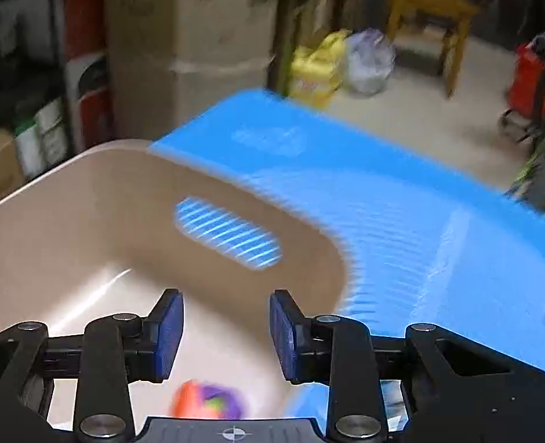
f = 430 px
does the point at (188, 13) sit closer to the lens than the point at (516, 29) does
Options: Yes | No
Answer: Yes
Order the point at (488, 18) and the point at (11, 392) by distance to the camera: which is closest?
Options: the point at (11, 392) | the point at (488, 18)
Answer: the point at (11, 392)
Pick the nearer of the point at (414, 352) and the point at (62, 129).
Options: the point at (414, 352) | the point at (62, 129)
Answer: the point at (414, 352)
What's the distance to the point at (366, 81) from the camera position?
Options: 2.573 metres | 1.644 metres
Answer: 1.644 metres
